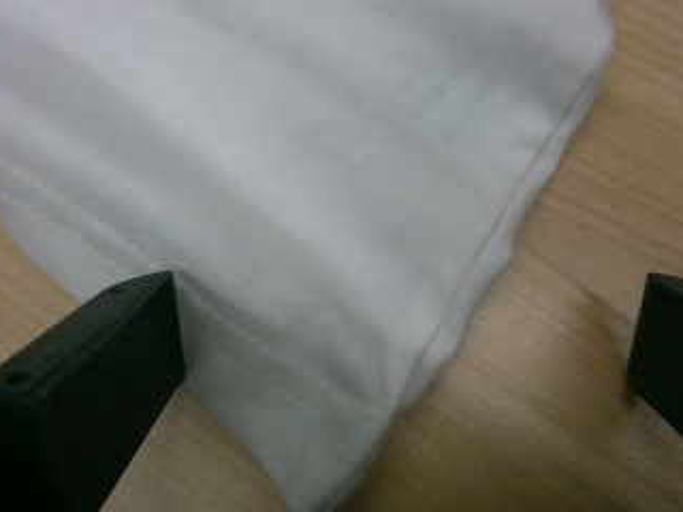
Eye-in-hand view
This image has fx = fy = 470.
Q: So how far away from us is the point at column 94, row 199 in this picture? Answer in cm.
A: 11.2 centimeters.
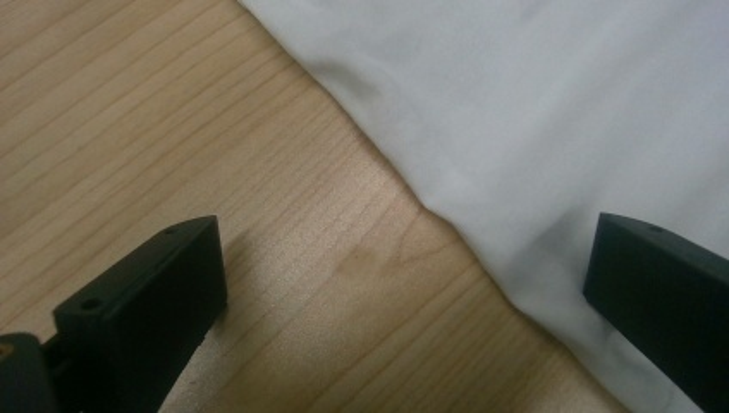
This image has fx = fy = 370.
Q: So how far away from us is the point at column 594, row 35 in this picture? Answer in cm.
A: 12.1 centimeters.
